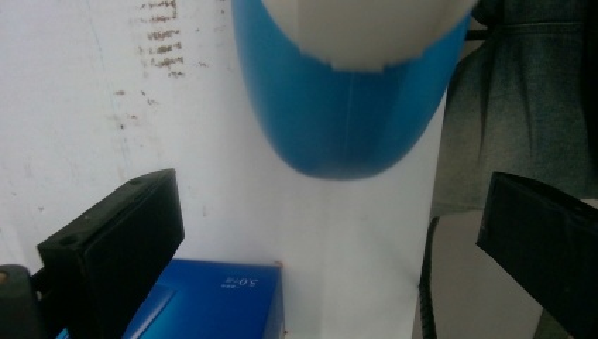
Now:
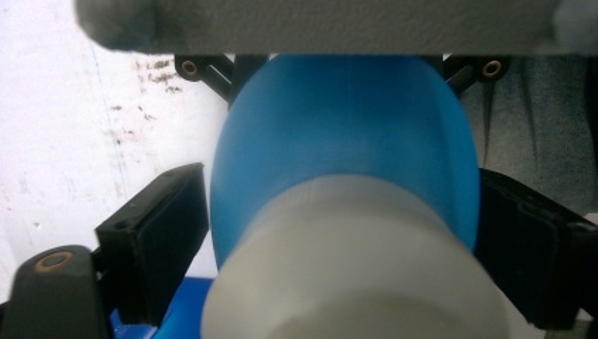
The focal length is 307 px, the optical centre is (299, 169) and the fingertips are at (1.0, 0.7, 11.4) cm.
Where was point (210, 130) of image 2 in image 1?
[213, 115]
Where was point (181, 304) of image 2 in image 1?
[182, 284]
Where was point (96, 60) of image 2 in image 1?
[99, 44]
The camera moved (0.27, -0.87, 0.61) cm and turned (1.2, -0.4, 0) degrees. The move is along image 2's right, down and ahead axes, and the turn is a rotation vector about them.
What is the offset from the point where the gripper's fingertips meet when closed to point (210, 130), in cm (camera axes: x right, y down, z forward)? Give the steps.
Same point in image 1: (213, 115)
Lens distortion: small
With the camera's turn undone = (213, 115) rotated by (-1.2, 0.4, 0) degrees = (216, 122)
Parallax in y = 122 − 130 = -8 px, too small to triangulate
Depth by eye ≈ 27.3 cm
Right of the camera = (x − centre x) × depth / focal length = (210 − 299) × 27.3 / 307 = -7.9 cm
Down from the camera = (y − centre y) × depth / focal length = (130 − 169) × 27.3 / 307 = -3.5 cm
Offset = (right, down, depth) − fingertips = (-7.9, -3.5, 27.3) − (1.0, 0.7, 11.4) = (-8.9, -4.2, 15.9) cm
Between the fingers? no
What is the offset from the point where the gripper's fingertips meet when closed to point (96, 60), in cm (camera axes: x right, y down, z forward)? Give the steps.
Same point in image 1: (99, 44)
Lens distortion: small
With the camera's turn undone = (99, 44) rotated by (-1.2, 0.4, 0) degrees = (104, 52)
Parallax in x = 104 − 96 = 8 px, too small to triangulate
Depth by eye ≈ 26.5 cm
Right of the camera ≈ -17.7 cm
Down from the camera ≈ -9.6 cm
Offset = (right, down, depth) − fingertips = (-17.7, -9.6, 26.5) − (1.0, 0.7, 11.4) = (-18.7, -10.3, 15.1) cm
Between the fingers? no
